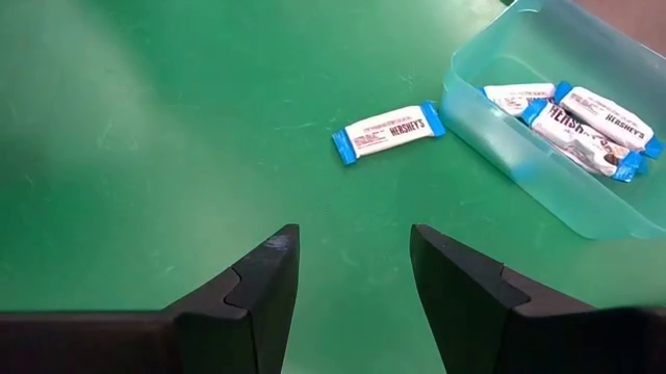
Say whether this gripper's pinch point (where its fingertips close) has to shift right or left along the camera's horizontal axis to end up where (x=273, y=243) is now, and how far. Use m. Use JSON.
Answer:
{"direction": "left", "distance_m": 0.026}

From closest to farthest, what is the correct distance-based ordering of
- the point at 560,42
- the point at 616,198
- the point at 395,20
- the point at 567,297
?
the point at 567,297, the point at 616,198, the point at 560,42, the point at 395,20

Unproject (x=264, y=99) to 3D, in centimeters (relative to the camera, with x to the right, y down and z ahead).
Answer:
(-6.2, -8.1, 31.5)

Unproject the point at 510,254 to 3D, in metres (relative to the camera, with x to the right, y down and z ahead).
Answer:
(0.139, 0.053, 0.263)

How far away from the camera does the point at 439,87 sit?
320 millimetres

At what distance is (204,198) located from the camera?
280 millimetres

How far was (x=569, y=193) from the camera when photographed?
0.792ft

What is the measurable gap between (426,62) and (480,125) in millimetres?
101

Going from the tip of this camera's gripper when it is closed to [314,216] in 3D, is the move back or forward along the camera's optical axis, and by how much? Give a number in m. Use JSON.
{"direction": "forward", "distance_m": 0.165}

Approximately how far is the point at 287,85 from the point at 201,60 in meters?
0.092

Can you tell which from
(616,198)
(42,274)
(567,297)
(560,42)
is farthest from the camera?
(560,42)

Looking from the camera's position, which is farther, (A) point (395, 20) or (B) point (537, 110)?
(A) point (395, 20)

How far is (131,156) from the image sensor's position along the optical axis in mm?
294

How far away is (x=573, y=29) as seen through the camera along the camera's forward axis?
0.279 metres

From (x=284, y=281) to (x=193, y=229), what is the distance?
0.705 ft

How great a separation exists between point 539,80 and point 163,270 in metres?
0.372

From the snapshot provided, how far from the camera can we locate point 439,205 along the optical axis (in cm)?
27.7

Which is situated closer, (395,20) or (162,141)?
(162,141)

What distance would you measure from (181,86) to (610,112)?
1.250 ft

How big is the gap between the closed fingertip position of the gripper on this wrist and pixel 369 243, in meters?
0.160

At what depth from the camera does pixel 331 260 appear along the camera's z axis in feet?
0.859

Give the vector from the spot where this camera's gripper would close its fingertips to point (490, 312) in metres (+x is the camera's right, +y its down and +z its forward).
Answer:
(0.020, 0.006, -0.044)

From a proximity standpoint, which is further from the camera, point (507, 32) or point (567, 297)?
point (507, 32)

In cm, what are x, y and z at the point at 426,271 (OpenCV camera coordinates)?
(2.6, 2.3, 9.4)

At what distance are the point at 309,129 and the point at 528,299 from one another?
0.847 feet

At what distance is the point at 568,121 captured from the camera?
0.280 metres

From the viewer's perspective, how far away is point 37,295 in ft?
0.826
